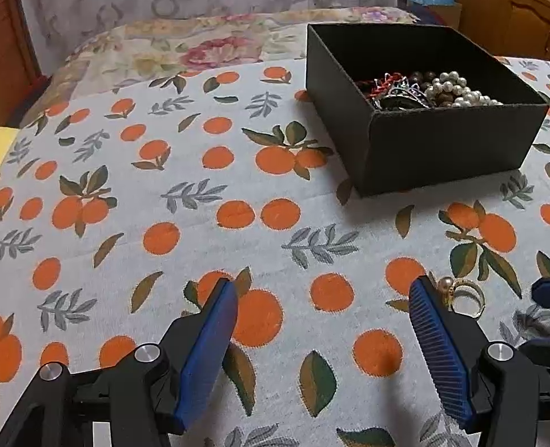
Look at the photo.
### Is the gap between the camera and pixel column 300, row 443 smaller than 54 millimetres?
no

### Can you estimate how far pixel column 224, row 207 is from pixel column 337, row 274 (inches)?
around 2.9 inches

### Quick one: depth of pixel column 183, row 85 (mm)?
around 288 millimetres

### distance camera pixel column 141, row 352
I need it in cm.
around 8.1 centimetres

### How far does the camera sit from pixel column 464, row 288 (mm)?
around 152 millimetres

